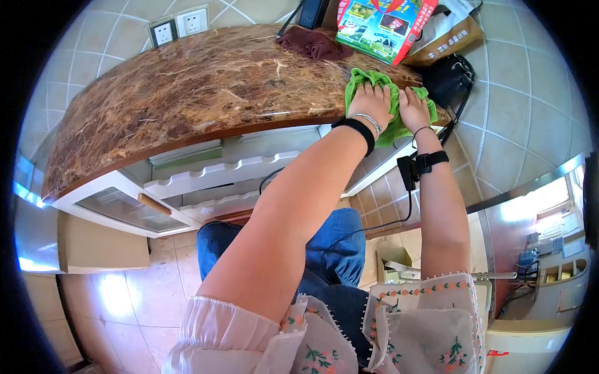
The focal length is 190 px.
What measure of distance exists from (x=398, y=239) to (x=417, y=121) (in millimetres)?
1153

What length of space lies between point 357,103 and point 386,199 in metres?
0.72

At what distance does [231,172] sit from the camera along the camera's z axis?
43.1cm

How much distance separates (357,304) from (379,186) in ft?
2.55

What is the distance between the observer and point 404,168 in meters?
0.35

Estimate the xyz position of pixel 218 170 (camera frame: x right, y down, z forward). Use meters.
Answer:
(-0.204, -0.070, 0.414)

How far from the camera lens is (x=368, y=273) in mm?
1121

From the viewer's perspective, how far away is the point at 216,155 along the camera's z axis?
1.524ft

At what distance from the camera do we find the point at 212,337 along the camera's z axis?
109 millimetres

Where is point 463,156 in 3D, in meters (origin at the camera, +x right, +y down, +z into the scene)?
(0.506, -0.143, 0.453)

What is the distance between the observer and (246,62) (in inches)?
11.86

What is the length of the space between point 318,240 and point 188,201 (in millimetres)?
507

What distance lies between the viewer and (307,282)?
0.45 m

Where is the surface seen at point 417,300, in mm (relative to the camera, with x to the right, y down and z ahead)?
(159, 142, 214)

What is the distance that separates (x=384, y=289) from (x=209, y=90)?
0.45 m

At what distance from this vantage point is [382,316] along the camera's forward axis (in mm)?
206

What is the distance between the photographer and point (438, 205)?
25.2 centimetres

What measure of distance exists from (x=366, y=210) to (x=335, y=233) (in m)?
0.55
